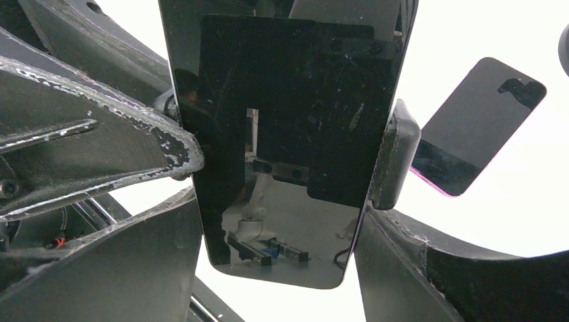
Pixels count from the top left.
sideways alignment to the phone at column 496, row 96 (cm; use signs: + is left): -22.2
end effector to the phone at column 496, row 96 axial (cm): 15.7
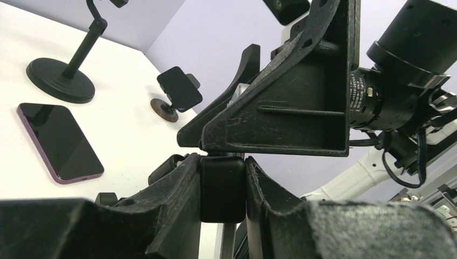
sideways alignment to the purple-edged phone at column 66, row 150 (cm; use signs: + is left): 24.0
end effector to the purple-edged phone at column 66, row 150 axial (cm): 10.9
